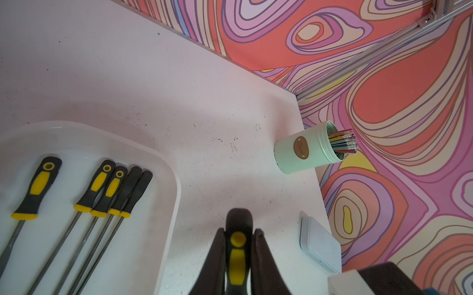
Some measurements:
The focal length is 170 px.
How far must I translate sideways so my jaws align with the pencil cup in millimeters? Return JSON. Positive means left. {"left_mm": -175}
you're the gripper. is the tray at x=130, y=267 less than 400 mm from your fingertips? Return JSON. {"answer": true}
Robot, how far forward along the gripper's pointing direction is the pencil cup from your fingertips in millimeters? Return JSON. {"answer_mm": 316}
